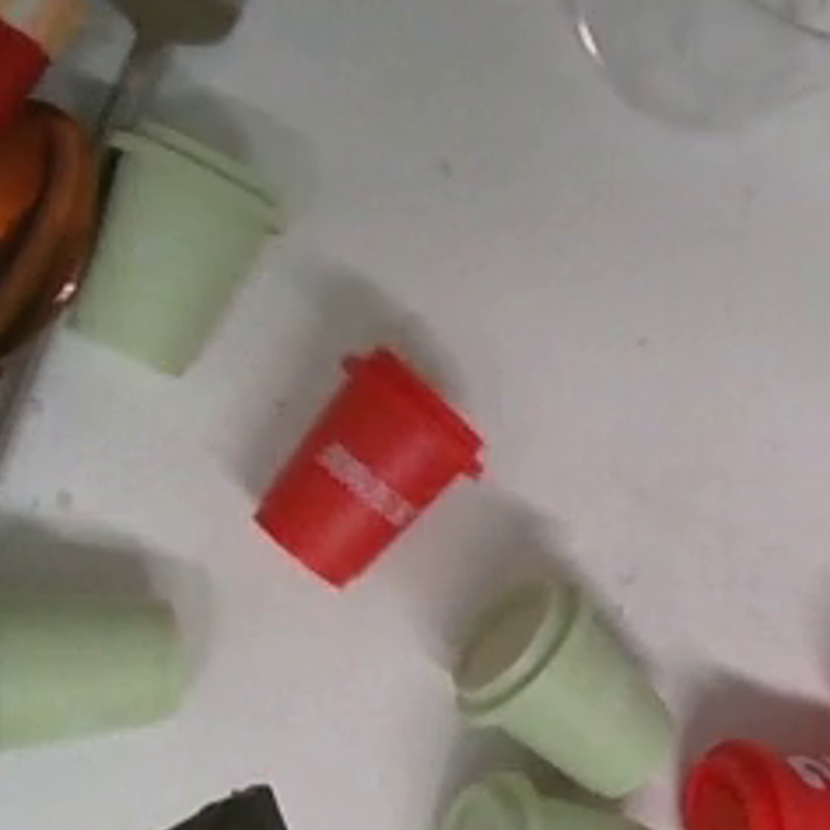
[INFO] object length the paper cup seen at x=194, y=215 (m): 0.042
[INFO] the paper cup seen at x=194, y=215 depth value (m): 0.261
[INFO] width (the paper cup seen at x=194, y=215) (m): 0.028
